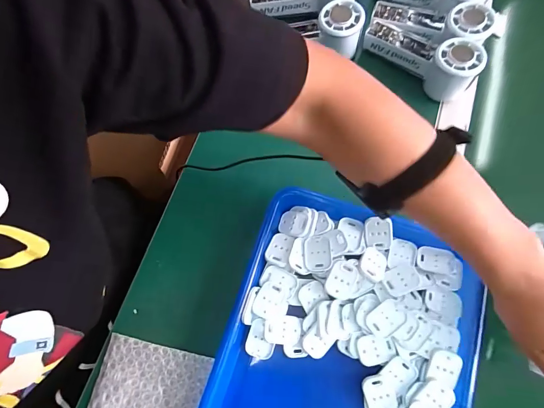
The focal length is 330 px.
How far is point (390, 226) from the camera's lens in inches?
14.57

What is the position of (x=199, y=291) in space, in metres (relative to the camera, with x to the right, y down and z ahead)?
(-0.097, 0.118, 0.440)

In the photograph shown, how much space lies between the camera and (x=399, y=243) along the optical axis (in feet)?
1.256

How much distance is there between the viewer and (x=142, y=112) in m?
0.185

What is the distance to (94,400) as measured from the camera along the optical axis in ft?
1.142

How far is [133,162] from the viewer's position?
0.483 m

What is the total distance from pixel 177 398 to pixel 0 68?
337 millimetres

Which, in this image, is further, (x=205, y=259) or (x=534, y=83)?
(x=534, y=83)

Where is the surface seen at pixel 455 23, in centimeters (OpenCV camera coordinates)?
(23.6, -23.1, 42.2)

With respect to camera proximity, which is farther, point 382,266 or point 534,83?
point 534,83

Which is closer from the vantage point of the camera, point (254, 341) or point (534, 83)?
point (254, 341)

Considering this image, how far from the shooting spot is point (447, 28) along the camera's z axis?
1.384 feet

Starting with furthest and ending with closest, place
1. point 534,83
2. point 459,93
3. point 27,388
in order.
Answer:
point 534,83 → point 459,93 → point 27,388

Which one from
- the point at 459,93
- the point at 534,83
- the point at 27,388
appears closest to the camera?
the point at 27,388

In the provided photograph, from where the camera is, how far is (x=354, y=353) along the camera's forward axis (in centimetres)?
34.9

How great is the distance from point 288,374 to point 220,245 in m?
0.180

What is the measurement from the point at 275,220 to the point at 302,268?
0.065 meters

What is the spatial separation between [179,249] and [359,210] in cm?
24.1

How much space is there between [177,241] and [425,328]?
1.026 ft

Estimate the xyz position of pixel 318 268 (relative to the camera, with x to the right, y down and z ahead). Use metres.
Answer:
(0.051, 0.070, 0.361)

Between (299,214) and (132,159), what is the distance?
266 mm

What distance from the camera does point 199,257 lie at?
44.6cm

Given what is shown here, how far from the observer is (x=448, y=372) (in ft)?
1.075
